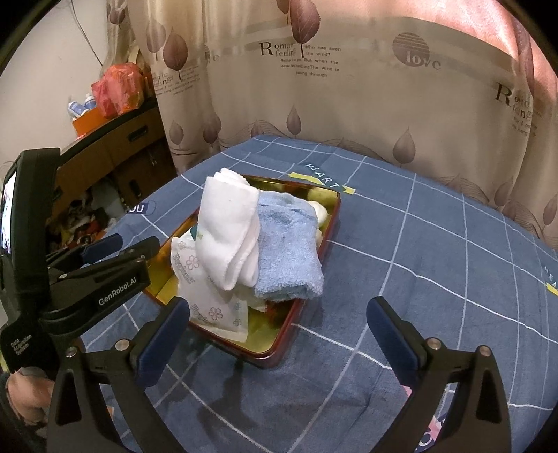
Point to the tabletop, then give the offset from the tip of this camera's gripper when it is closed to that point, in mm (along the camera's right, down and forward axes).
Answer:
(436, 251), offset (232, -15, 122)

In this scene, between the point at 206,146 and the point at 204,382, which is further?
the point at 206,146

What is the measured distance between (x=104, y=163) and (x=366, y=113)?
85.4 centimetres

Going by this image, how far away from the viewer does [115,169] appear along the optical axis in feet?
2.122

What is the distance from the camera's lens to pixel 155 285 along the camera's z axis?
0.760ft

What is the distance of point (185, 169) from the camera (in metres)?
0.726

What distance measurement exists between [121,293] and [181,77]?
27.30 inches

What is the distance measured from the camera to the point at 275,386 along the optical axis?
6.25 inches

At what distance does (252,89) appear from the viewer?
1.623 ft

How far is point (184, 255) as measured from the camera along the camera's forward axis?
0.642 ft

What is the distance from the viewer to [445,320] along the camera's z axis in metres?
0.179

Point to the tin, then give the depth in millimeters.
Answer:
[279, 352], 163 millimeters

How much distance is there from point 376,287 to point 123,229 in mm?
434

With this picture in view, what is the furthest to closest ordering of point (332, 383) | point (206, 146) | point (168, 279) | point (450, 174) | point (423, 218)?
1. point (206, 146)
2. point (450, 174)
3. point (423, 218)
4. point (168, 279)
5. point (332, 383)

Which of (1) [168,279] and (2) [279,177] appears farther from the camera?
(2) [279,177]

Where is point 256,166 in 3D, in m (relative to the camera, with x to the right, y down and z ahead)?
(-0.046, -0.156, 0.458)

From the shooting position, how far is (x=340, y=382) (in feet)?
0.503

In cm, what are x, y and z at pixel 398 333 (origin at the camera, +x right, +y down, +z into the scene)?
(4.9, 4.0, 7.1)

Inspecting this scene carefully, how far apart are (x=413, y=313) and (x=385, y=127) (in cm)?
38.5
